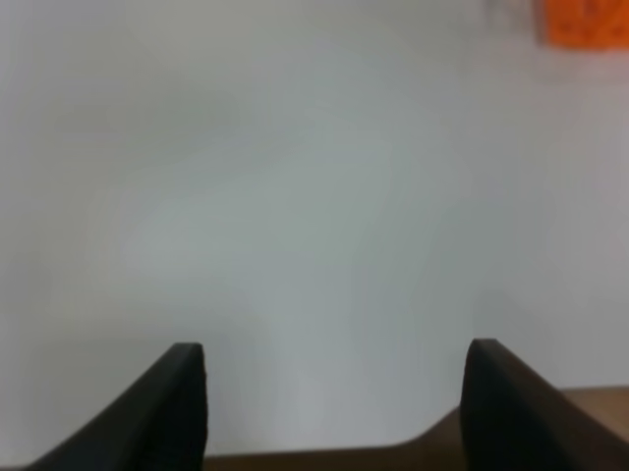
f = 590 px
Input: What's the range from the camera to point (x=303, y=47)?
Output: Its depth is about 401 mm.
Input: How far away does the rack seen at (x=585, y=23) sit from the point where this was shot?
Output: It's 394 mm away.
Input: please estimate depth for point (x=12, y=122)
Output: Approximately 376 mm.
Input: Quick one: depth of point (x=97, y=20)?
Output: 396 mm, roughly.
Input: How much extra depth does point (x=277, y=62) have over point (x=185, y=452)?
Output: 290 mm farther.
